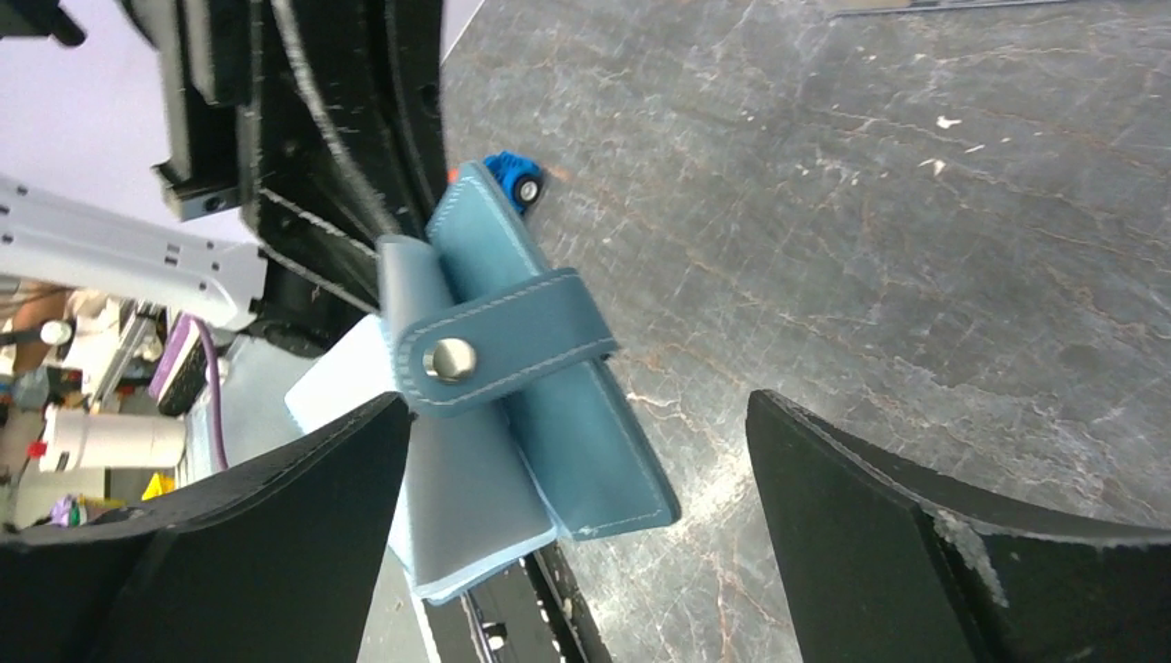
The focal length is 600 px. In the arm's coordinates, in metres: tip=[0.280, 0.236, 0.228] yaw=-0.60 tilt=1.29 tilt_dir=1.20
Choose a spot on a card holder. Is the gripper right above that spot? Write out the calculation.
Card holder: at (553, 416)
Spot straight below the gripper: (578, 402)
Gap right in the picture ≈ -0.006 m
Gap up in the picture ≈ -0.004 m
Picture right, in the arm's axes = (cos(yaw), sin(yaw)) = (cos(-0.60), sin(-0.60)) = (0.825, -0.565)
Picture up, in the arm's axes = (-sin(yaw), cos(yaw)) = (0.565, 0.825)
Move = gap right * picture right + gap up * picture up = -0.006 * (0.825, -0.565) + (-0.004) * (0.565, 0.825) = (-0.007, 0.000) m
New position = tip + move = (0.280, 0.236) + (-0.007, 0.000) = (0.273, 0.236) m
Length of the move = sqrt((-0.007)^2 + 0.000^2) = 0.007 m
Lined up (within 0.02 m)? 0.007 < 0.02, so yes
